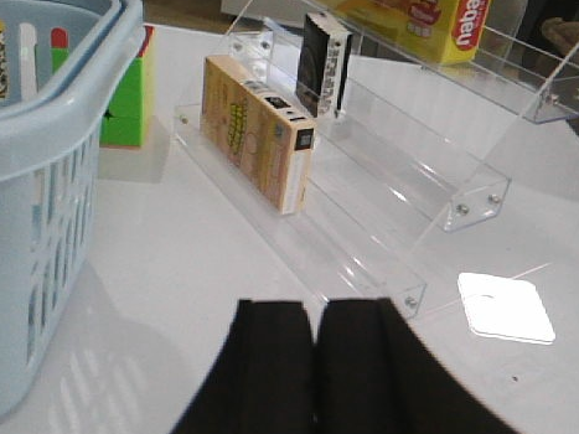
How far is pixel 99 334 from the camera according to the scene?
38.5cm

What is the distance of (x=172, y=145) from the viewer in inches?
23.32

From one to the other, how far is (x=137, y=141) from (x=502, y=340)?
0.36 m

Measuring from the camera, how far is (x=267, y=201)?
1.723ft

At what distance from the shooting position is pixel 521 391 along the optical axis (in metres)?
0.39

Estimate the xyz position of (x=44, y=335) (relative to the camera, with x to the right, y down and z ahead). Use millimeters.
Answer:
(-132, 63, 339)

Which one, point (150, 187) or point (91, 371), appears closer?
point (91, 371)

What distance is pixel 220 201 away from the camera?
523mm

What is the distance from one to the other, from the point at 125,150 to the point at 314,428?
1.698 feet

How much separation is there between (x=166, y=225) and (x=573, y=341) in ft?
1.03

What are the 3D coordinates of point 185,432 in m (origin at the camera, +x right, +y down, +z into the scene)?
(-0.013, 0.027, 0.079)

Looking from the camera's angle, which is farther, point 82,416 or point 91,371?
point 91,371

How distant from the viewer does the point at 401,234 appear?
52.0 centimetres

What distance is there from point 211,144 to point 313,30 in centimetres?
16.0

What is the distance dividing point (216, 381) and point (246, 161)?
17.77 inches

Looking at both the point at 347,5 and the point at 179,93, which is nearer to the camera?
the point at 347,5

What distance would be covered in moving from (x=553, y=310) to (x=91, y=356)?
330 millimetres

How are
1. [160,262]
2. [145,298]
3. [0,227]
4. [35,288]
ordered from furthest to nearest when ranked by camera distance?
[160,262], [145,298], [35,288], [0,227]

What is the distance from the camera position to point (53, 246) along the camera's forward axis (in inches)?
12.51

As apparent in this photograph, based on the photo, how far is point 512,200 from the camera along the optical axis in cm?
59.6

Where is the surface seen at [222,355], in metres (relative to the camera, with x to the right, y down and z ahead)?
(-0.010, 0.022, 0.098)

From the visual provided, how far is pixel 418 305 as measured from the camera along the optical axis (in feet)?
1.41

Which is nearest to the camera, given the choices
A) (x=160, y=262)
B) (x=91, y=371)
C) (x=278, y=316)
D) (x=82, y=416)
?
(x=278, y=316)
